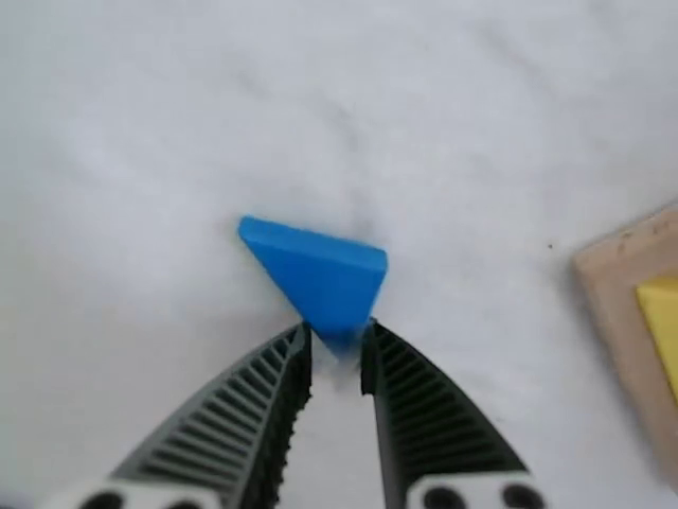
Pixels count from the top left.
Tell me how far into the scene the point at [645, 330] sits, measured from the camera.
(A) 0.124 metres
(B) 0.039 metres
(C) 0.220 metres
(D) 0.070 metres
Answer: (A) 0.124 metres
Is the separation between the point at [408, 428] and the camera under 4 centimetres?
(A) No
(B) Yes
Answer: (A) No
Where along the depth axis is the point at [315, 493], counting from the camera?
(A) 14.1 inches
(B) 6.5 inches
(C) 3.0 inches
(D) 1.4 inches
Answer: (B) 6.5 inches
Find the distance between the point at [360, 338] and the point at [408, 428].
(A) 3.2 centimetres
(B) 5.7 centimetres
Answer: (A) 3.2 centimetres
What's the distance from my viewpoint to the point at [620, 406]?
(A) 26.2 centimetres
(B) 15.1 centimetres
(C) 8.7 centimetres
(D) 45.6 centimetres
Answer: (B) 15.1 centimetres
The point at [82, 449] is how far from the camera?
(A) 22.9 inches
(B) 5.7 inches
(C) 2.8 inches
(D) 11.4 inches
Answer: (B) 5.7 inches
